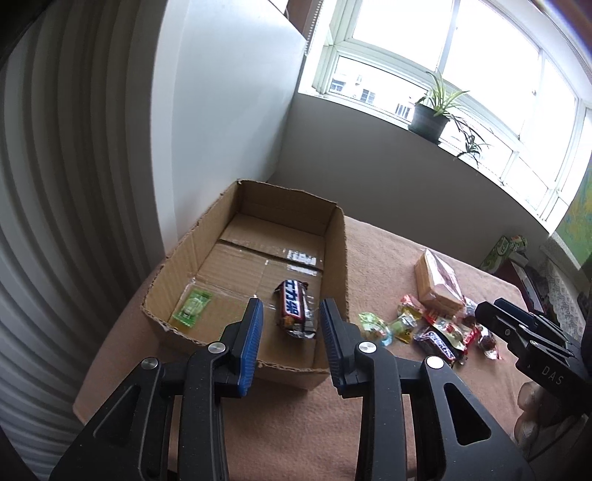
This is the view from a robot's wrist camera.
Straight-line distance, the surface at (x=335, y=74) to the surface at (x=128, y=263) in mm? Answer: approximately 1523 millimeters
Straight-line distance, the surface at (x=422, y=315) to the surface at (x=341, y=414) in mm? Answer: approximately 192 millimeters
Straight-line distance, the surface at (x=204, y=221) to the surface at (x=232, y=114) in mm? Answer: approximately 211 millimeters
What distance is the surface at (x=341, y=414) from the camera at in mm? Answer: approximately 169 millimeters
Check which of the surface at (x=204, y=221) and the surface at (x=392, y=370) is farther from the camera. Answer: the surface at (x=204, y=221)
Determine whether the surface at (x=422, y=315) is positioned at a distance of less than 500 millimeters from the camera. Answer: yes
